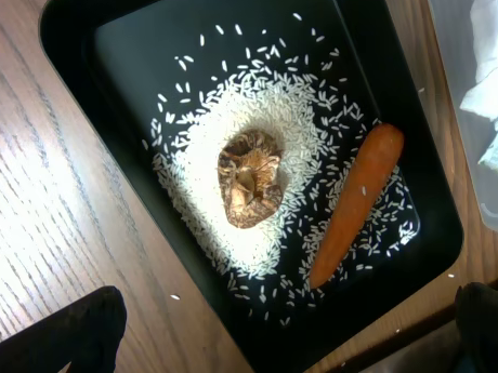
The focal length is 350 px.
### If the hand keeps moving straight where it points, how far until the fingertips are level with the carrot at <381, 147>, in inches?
Approx. 6.5 in.

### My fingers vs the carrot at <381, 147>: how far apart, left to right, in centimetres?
6.5 cm right or so.

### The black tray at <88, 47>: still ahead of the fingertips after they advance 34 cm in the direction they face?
no

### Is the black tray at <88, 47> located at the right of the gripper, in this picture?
no

